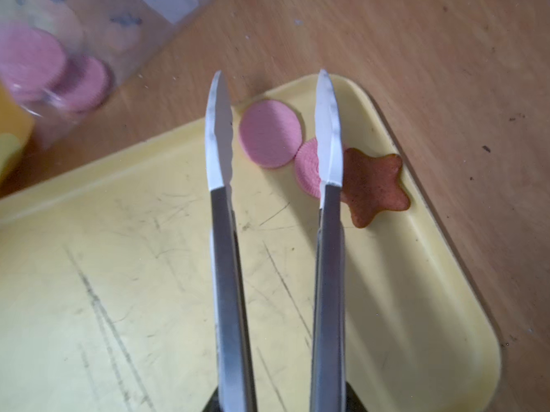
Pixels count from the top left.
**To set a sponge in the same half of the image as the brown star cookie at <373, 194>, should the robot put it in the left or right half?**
right

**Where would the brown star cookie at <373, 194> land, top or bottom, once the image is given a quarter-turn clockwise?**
bottom

